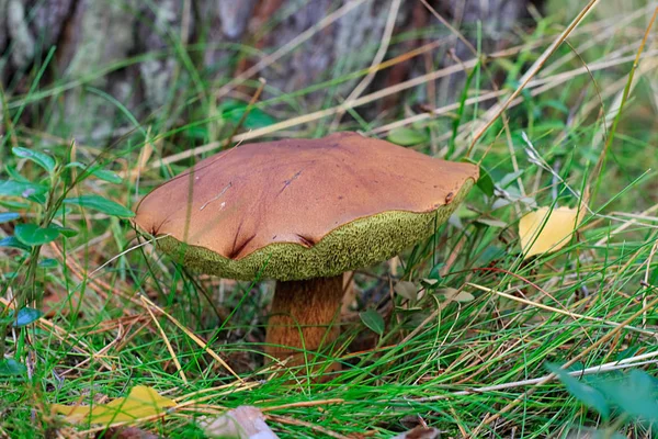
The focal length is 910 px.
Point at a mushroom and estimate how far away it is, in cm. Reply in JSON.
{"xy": [302, 222], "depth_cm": 29.3}
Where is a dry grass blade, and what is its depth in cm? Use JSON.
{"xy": [192, 337], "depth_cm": 33.5}
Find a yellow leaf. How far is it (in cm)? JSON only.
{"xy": [118, 407], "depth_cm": 27.1}
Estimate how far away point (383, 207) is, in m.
0.30
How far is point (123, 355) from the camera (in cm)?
34.5
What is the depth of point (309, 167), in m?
0.32
